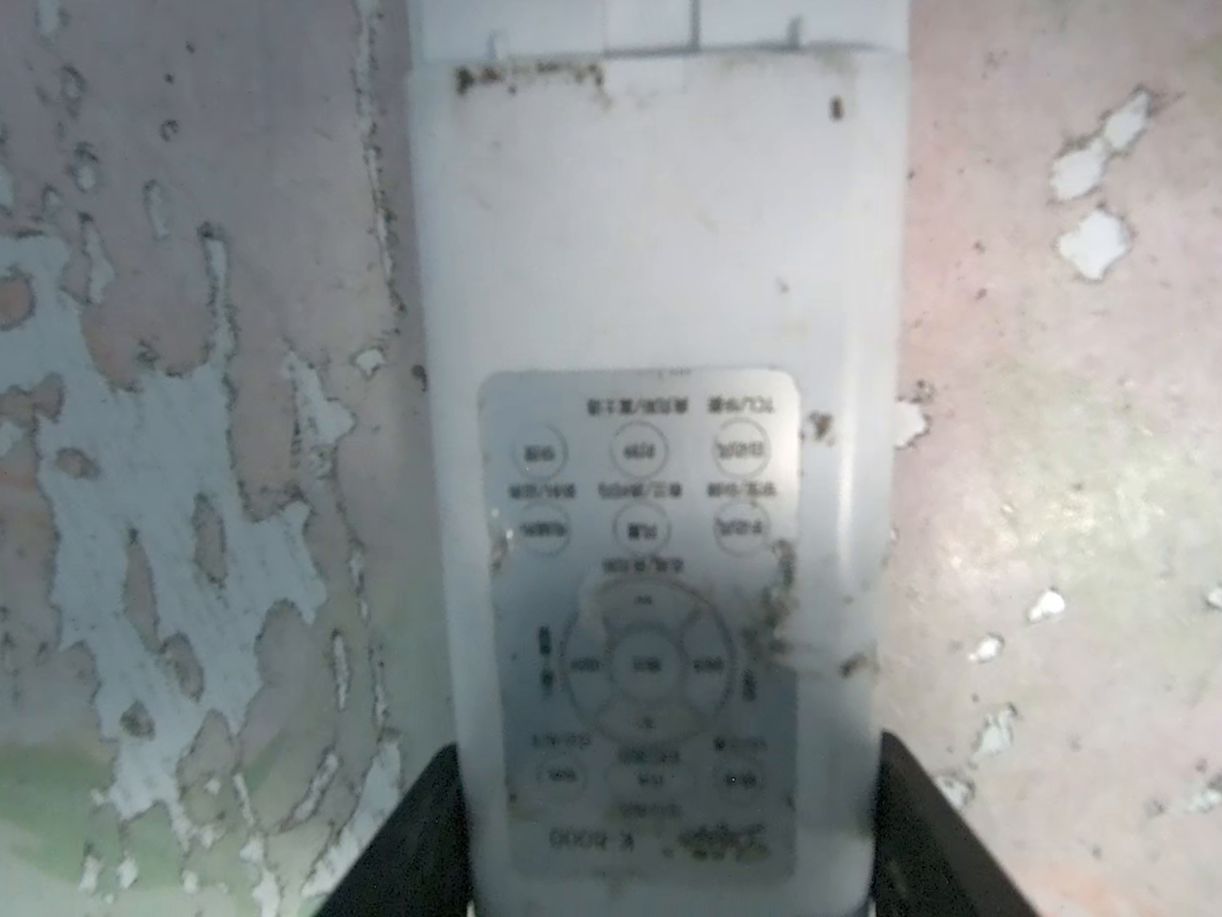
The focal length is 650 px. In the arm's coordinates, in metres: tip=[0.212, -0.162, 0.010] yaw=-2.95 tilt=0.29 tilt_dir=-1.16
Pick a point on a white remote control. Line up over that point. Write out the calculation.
White remote control: pixel (633, 789)
Spot straight below the gripper: (657, 767)
Gap right in the picture: about -0.002 m
Gap up in the picture: about 0.012 m (measured in the arm's xy plane; from this camera angle, the point appears below the landing spot)
Picture right, in the arm's axes = (cos(yaw), sin(yaw)) = (cos(-2.95), sin(-2.95)) = (-0.982, -0.190)
Picture up, in the arm's axes = (-sin(yaw), cos(yaw)) = (0.190, -0.982)
Move = gap right * picture right + gap up * picture up = -0.002 * (-0.982, -0.190) + 0.012 * (0.190, -0.982) = (0.004, -0.011) m
Target = tip + move = (0.212, -0.162) + (0.004, -0.011) = (0.216, -0.173) m
Length of the move = sqrt(0.004^2 + (-0.011)^2) = 0.012 m
Lined up before moving (within 0.02 m)? 0.012 < 0.02, so yes
